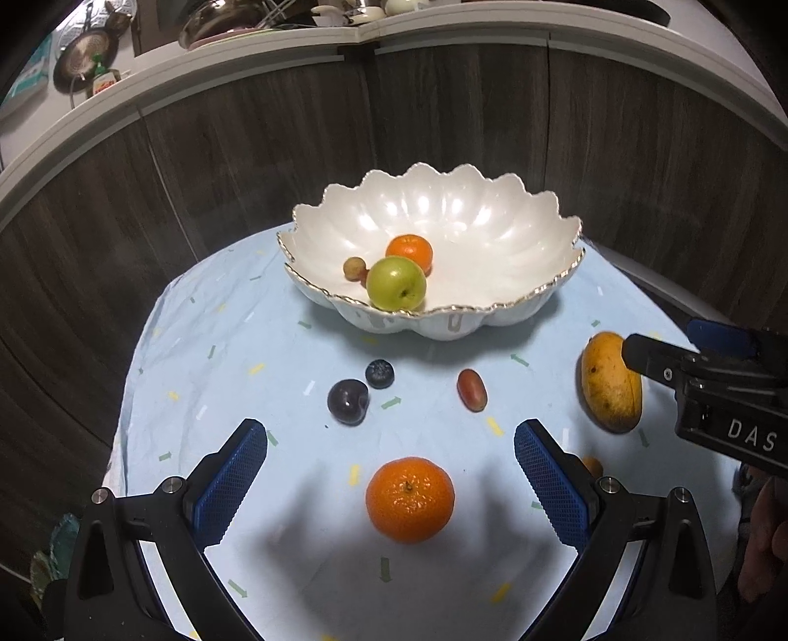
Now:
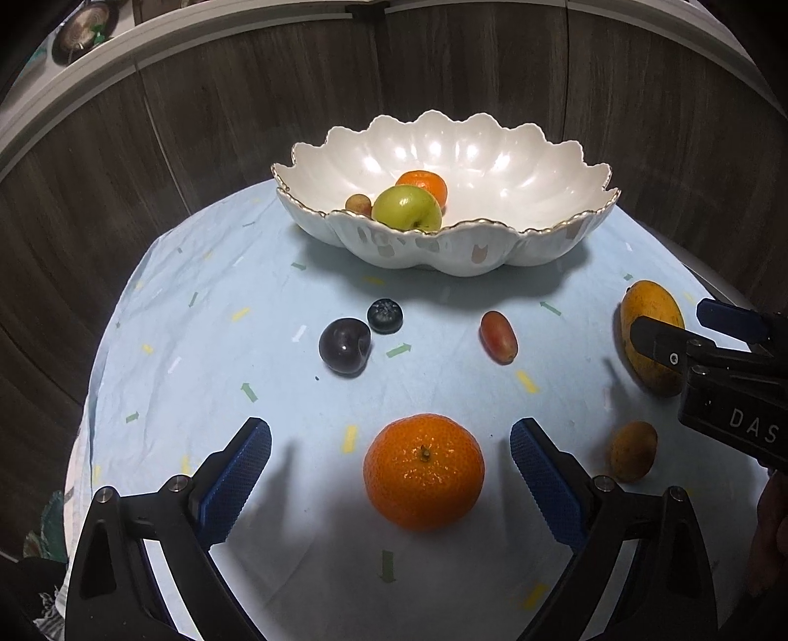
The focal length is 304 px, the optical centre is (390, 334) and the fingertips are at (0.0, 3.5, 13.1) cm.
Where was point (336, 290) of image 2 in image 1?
[338, 348]
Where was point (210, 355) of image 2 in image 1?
[233, 405]
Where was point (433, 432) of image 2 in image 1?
[414, 471]
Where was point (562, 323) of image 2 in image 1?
[529, 373]
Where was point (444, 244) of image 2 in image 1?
[424, 322]
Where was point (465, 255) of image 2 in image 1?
[443, 327]
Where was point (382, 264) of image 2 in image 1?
[376, 331]
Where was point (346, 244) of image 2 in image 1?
[345, 317]
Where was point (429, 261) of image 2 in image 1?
[414, 329]
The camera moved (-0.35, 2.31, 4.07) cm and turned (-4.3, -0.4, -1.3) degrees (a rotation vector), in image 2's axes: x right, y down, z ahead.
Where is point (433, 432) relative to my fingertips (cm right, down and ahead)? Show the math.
In image 1: (414, 471)
Lens distortion: small
Corrected for the turn = (414, 471) rotated by (4.3, 0.4, 1.3) degrees = (413, 445)
Disparity in x = 413 − 433 = -20 px
Pixels from centre = 413 − 390 = 23 px
Depth = (focal length × move right − pixels from centre × move ahead) ÷ disparity = (304 × (-0.35) − 23 × 4.07) ÷ (-20) = (-106.4 − 93.61) ÷ (-20) = -200.01 ÷ (-20) = 10.0 cm
Right of the camera = (x − centre x) × depth ÷ focal length = (433 − 390) × 10.0 ÷ 304 = 1.4 cm
Down from the camera = (y − centre y) × depth ÷ focal length = (432 − 334) × 10.0 ÷ 304 = 3.2 cm
Offset = (right, down, depth) − fingertips = (1.4, 3.2, 10.0) − (0.0, 3.5, 13.1) = (1.4, -0.3, -3.1) cm
Would the fingertips close on that exact spot? maybe
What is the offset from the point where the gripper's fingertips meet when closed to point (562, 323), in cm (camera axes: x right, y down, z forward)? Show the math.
In image 1: (529, 373)
Lens distortion: too large to triangulate
Depth by eye ≈ 16.8 cm
Right of the camera ≈ 10.7 cm
Down from the camera ≈ -0.7 cm
Offset = (right, down, depth) − fingertips = (10.7, -0.7, 16.8) − (0.0, 3.5, 13.1) = (10.7, -4.2, 3.7) cm
Would the fingertips close on that exact spot? no
